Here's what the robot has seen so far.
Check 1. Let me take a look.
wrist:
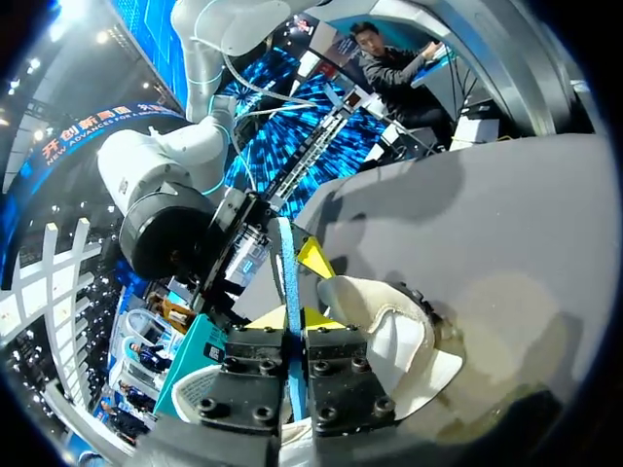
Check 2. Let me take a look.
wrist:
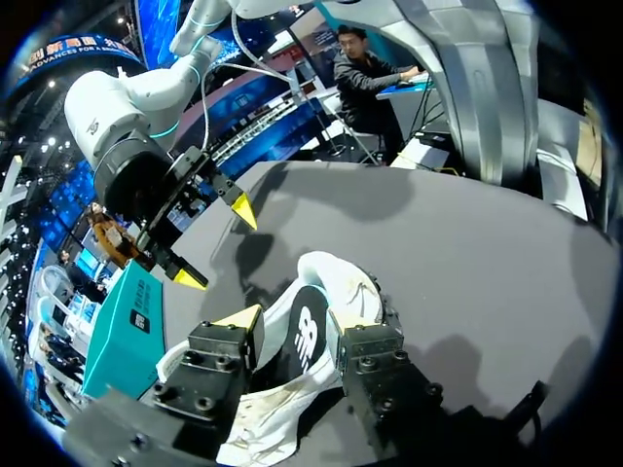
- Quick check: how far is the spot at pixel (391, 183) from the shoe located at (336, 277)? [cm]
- 26.4 centimeters or so.
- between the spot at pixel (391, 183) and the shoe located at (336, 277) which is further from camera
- the spot at pixel (391, 183)
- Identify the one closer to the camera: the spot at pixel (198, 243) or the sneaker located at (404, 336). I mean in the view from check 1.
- It looks like the sneaker located at (404, 336) is nearer.
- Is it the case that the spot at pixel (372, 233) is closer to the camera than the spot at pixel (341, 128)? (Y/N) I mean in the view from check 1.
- Y
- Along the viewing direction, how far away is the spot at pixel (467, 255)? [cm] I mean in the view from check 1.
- About 15.2 centimeters.
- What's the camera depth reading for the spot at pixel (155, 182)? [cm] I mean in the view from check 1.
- The camera is 16.9 centimeters from the spot at pixel (155, 182).
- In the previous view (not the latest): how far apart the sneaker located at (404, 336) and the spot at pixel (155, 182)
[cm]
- Roughly 25.0 centimeters.
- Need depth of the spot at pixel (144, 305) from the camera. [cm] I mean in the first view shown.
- Approximately 436.9 centimeters.
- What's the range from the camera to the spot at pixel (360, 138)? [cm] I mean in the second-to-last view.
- I'd estimate 228.1 centimeters.
